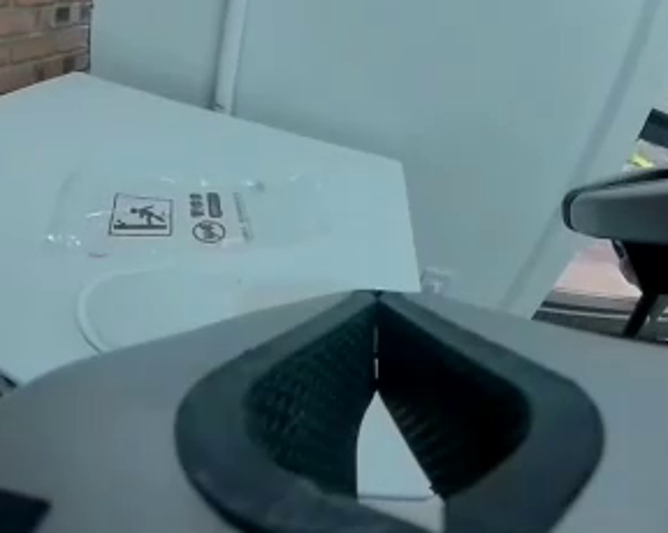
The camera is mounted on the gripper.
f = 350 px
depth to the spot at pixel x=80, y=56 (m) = 0.686
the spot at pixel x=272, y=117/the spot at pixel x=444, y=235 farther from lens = spot at pixel x=444, y=235
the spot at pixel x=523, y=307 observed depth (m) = 1.014
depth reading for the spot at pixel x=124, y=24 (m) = 0.647
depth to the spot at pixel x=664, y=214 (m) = 0.138
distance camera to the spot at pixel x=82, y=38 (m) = 0.658
